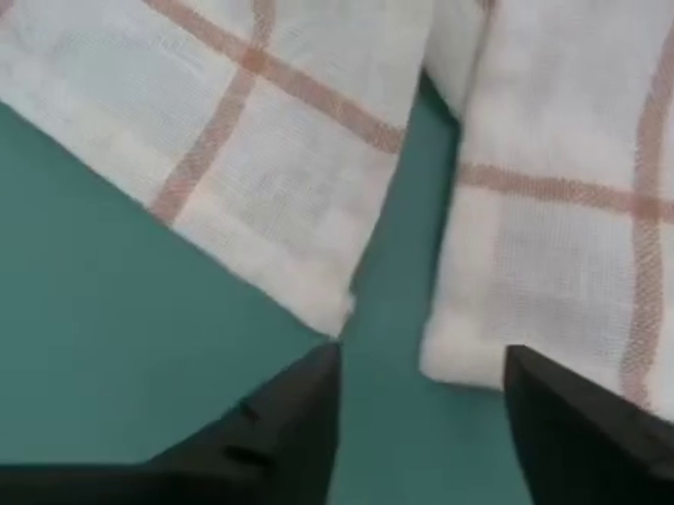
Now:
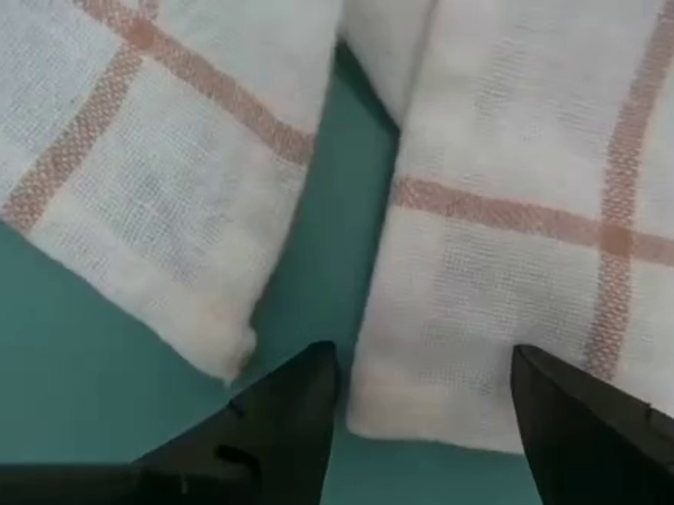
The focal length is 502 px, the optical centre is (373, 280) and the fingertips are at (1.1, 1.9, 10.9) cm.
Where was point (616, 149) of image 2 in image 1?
[642, 132]
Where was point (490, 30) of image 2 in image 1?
[534, 38]
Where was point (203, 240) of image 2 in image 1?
[310, 222]
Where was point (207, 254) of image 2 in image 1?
[314, 233]
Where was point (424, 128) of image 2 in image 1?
[482, 122]
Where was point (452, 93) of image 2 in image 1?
[503, 92]
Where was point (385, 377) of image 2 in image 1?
[454, 329]
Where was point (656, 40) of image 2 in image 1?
[673, 40]
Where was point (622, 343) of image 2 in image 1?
[656, 292]
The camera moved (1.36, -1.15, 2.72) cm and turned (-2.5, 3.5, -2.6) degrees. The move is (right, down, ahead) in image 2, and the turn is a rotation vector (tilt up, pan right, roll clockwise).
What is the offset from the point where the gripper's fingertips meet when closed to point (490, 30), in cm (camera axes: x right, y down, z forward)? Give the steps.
Match in image 1: (534, 38)
Lens distortion: small
Without the rotation = (534, 38) rotated by (2.5, -3.5, 2.6) degrees = (515, 22)
Parallax in x = 515 − 490 = 25 px
Pixels from centre = 515 − 373 = 142 px
Depth = (focal length × move right − pixels from centre × move ahead) ÷ parallax = (502 × 1.36 − 142 × 2.72) ÷ 25 = (682.72 − 386.24) ÷ 25 = 296.48 ÷ 25 = 11.9 cm
Right of the camera = (x − centre x) × depth ÷ focal length = (490 − 373) × 11.9 ÷ 502 = 2.8 cm
Down from the camera = (y − centre y) × depth ÷ focal length = (30 − 280) × 11.9 ÷ 502 = -5.9 cm
From the fingertips = (right, down, depth) − fingertips = (2.8, -5.9, 11.9) − (1.1, 1.9, 10.9) = (1.7, -7.8, 1.0) cm
Between the fingers? no
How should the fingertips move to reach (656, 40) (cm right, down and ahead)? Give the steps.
Match in image 1: (673, 40)
Lens distortion: small
Without the rotation = (673, 40) rotated by (2.5, -3.5, 2.6) degrees = (649, 35)
Parallax in x = 649 − 656 = -7 px, too small to triangulate
Estimated depth ≈ 11.7 cm
Right of the camera = (x − centre x) × depth ÷ focal length = (656 − 373) × 11.7 ÷ 502 = 6.6 cm
Down from the camera = (y − centre y) × depth ÷ focal length = (40 − 280) × 11.7 ÷ 502 = -5.6 cm
From the fingertips = (right, down, depth) − fingertips = (6.6, -5.6, 11.7) − (1.1, 1.9, 10.9) = (5.5, -7.5, 0.8) cm
Between the fingers? no
